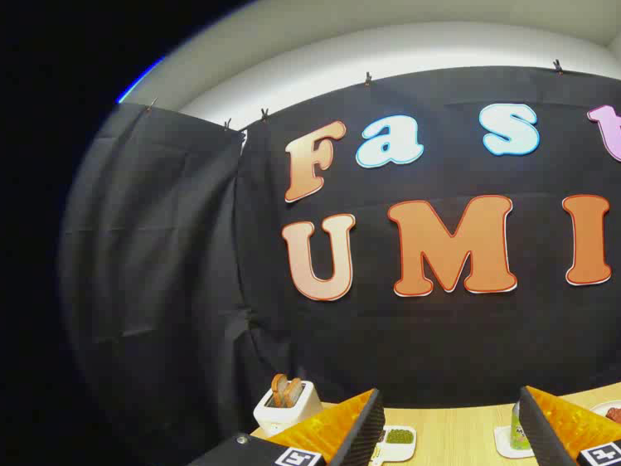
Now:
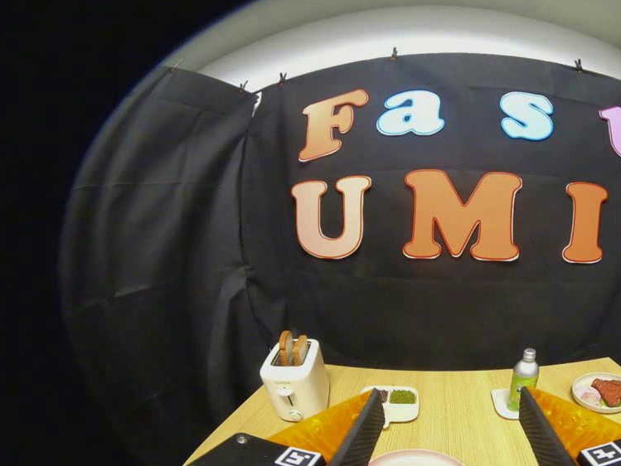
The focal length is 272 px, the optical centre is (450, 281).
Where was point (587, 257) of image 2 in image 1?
[594, 277]
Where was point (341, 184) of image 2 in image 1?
[326, 224]
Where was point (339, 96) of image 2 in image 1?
[318, 130]
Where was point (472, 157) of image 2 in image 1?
[456, 181]
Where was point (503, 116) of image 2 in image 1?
[485, 132]
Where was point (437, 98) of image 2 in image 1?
[414, 121]
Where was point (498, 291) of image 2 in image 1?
[500, 323]
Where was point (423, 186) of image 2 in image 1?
[407, 219]
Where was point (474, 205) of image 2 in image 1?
[463, 234]
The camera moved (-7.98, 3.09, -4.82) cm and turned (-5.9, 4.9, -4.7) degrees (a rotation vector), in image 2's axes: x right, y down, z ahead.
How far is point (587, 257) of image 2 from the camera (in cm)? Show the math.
In image 1: (594, 277)
Lens distortion: too large to triangulate
Estimated depth ≈ 80.3 cm
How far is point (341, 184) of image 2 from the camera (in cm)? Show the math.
In image 1: (326, 224)
Lens distortion: too large to triangulate
Estimated depth ≈ 75.5 cm
